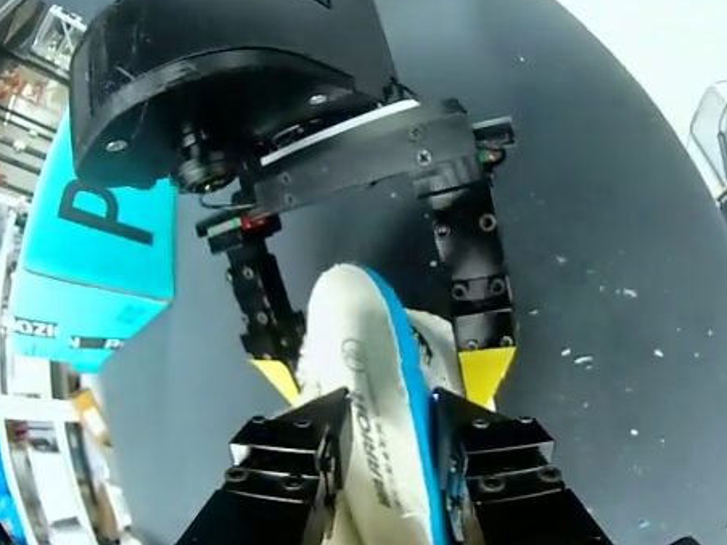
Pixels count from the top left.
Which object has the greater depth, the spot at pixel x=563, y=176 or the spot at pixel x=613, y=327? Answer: the spot at pixel x=563, y=176
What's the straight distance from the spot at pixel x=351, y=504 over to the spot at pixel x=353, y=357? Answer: about 57 mm
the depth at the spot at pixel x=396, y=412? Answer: about 105 mm
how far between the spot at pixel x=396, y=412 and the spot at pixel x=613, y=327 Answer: about 102 mm
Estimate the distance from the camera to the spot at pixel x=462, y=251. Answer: about 101 mm
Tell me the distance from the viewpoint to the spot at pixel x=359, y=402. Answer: about 112 mm
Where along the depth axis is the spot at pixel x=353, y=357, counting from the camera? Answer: about 115 mm
